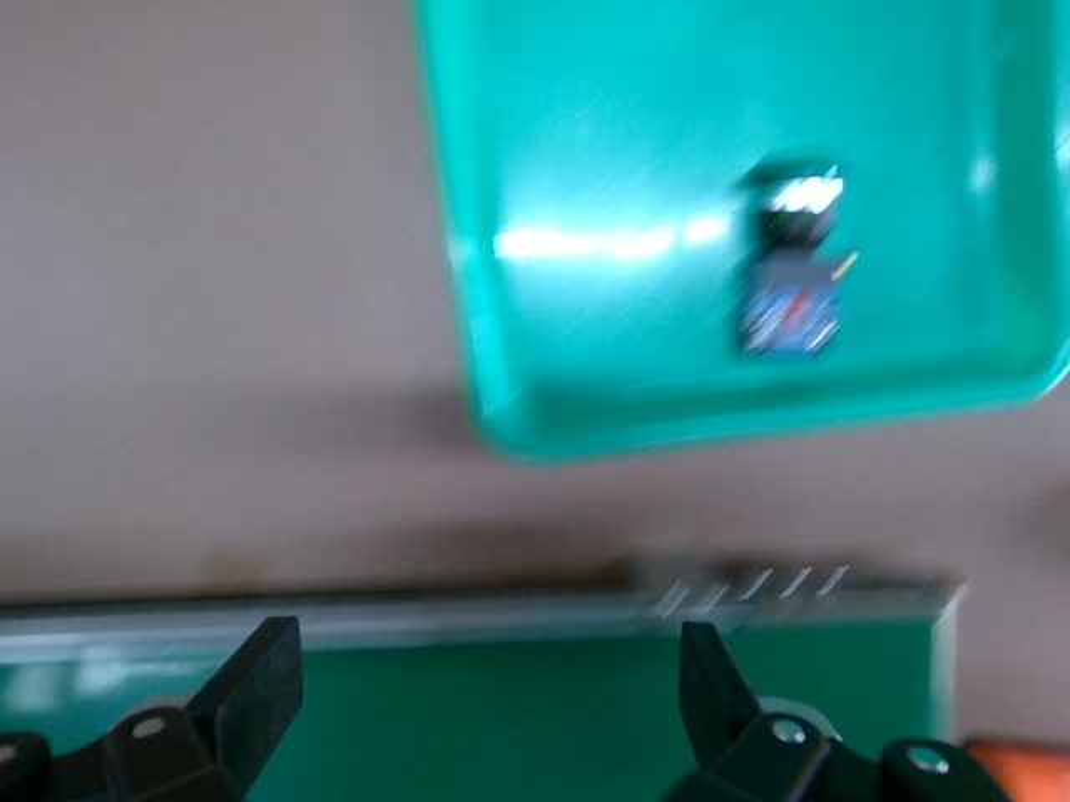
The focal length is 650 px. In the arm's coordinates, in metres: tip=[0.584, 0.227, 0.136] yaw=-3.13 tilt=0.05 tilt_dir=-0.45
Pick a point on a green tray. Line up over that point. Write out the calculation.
Green tray: at (604, 126)
Spot straight below the gripper: (526, 502)
Error right in the image ≈ 0.036 m
Error up in the image ≈ 0.168 m
Image right, in the arm's axes = (cos(yaw), sin(yaw)) = (cos(-3.13), sin(-3.13)) = (-1.000, -0.012)
Image up, in the arm's axes = (-sin(yaw), cos(yaw)) = (0.012, -1.000)
Move = error right × image right + error up × image up = 0.036 × (-1.000, -0.012) + 0.168 × (0.012, -1.000) = (-0.034, -0.168) m
New position = tip + move = (0.584, 0.227) + (-0.034, -0.168) = (0.550, 0.059) m
Length of the move = √((-0.034)² + (-0.168)²) = 0.171 m
Lined up already (within 0.02 m)? 0.171 ≥ 0.02, so no
